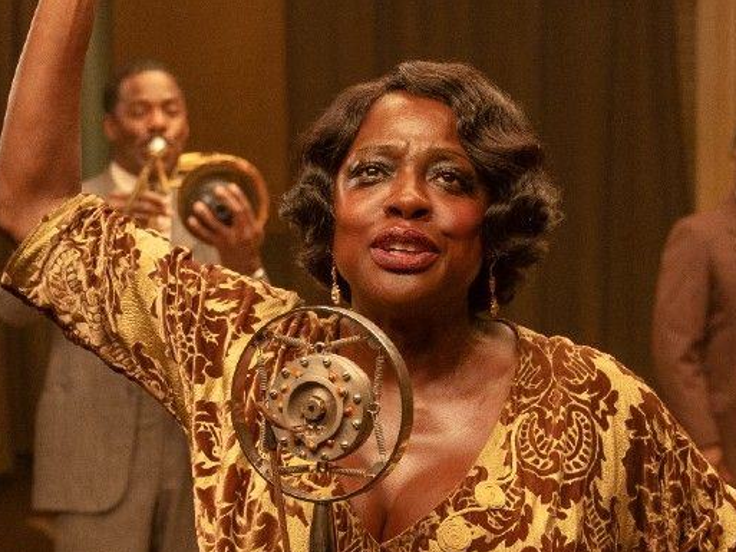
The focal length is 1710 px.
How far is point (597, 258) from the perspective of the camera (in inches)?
312

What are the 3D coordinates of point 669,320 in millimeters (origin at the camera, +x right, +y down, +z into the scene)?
(842, 124, 4752)

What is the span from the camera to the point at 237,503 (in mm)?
1671

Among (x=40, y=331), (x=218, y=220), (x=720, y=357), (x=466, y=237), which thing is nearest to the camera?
(x=466, y=237)

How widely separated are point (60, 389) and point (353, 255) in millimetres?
2031

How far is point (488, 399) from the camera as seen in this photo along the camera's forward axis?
5.57 feet

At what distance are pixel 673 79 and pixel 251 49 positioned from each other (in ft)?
7.12

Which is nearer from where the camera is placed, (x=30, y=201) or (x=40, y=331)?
(x=30, y=201)

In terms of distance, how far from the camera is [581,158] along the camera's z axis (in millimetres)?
7891

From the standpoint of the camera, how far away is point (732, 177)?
7677 millimetres

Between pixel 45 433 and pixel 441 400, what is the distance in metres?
2.04

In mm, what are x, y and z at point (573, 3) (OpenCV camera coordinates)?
(942, -1250, 7820)

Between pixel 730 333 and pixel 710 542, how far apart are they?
10.2ft

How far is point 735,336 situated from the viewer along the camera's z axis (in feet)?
15.7

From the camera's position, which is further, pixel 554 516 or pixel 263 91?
pixel 263 91

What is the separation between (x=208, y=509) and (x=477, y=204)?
15.8 inches

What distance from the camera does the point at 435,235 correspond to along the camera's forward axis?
1.65 m

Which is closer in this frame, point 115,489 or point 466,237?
point 466,237

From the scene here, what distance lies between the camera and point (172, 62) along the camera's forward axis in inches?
342

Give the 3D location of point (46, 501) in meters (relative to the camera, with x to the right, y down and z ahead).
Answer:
(-0.66, 0.46, 3.56)

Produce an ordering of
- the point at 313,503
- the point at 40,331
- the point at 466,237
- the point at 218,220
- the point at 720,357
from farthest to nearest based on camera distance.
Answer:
the point at 40,331 > the point at 720,357 > the point at 218,220 > the point at 466,237 > the point at 313,503

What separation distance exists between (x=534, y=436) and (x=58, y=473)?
208 centimetres

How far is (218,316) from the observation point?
1740 millimetres
